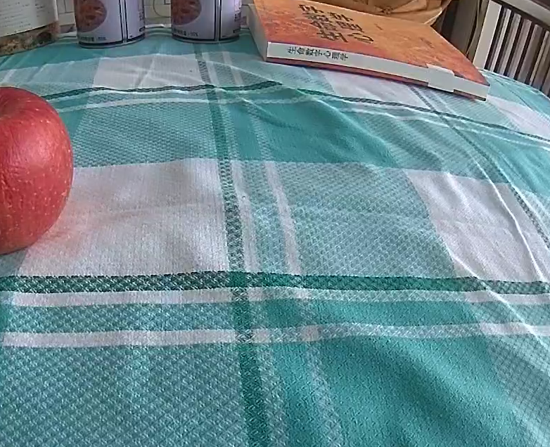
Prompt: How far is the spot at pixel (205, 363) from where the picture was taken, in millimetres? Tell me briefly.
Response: The depth of the spot at pixel (205, 363) is 122 millimetres.

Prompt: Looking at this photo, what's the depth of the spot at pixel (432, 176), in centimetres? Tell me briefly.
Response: The camera sees the spot at pixel (432, 176) at a depth of 22.6 centimetres.

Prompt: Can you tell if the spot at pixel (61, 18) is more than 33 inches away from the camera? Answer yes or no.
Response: No.

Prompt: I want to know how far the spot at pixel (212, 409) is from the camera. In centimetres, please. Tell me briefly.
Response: The range from the camera to the spot at pixel (212, 409) is 11.1 centimetres.

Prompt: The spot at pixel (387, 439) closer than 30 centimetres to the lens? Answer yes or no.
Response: Yes.

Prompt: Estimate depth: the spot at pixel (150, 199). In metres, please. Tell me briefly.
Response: The spot at pixel (150, 199) sits 0.176 metres from the camera.

